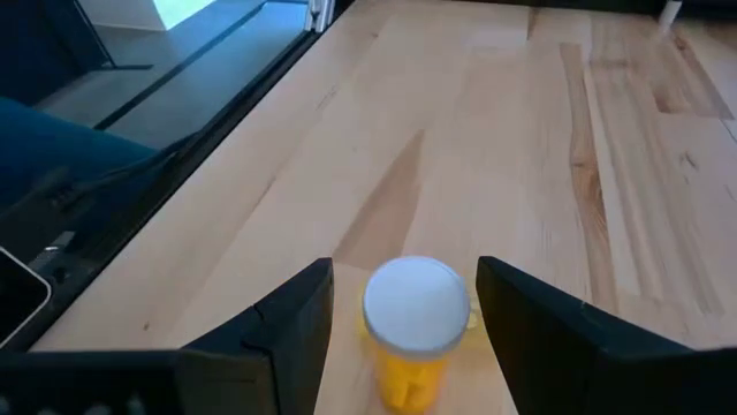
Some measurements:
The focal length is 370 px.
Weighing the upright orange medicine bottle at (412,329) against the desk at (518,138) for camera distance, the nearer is the upright orange medicine bottle.
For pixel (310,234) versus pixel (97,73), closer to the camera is pixel (310,234).
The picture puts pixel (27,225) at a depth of 14.8 centimeters.
